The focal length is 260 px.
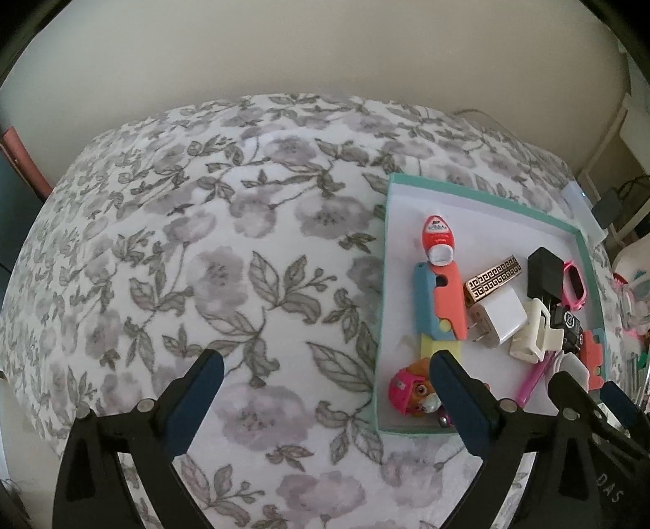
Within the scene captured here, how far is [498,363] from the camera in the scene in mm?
178

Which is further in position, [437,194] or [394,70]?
[394,70]

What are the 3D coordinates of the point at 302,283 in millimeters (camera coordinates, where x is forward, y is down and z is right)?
(225, 17, -20)

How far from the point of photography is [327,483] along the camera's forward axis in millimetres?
143

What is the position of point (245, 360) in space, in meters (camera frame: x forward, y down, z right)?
(0.193, 0.079, -0.066)

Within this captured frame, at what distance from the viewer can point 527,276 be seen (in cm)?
21.7

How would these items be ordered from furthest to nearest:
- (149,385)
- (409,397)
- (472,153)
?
(472,153) → (149,385) → (409,397)

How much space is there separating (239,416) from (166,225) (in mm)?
226

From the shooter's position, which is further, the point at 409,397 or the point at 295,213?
the point at 295,213

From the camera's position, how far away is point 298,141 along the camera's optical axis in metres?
0.319

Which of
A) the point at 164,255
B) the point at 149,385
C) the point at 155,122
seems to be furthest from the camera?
the point at 155,122

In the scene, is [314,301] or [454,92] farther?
[454,92]

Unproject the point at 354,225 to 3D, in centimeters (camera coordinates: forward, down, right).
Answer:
(25.3, -4.0, 2.9)

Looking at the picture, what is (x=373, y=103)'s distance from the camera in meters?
0.376

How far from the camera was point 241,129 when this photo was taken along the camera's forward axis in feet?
1.147

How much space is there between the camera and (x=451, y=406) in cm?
8.0

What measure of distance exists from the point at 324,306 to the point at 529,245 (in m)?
0.257

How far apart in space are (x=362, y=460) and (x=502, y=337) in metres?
0.150

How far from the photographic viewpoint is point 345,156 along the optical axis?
29.8 cm

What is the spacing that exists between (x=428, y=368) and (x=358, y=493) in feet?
0.389

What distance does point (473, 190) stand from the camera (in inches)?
9.29

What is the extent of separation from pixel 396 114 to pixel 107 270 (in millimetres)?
486

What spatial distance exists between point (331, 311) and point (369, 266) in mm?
55
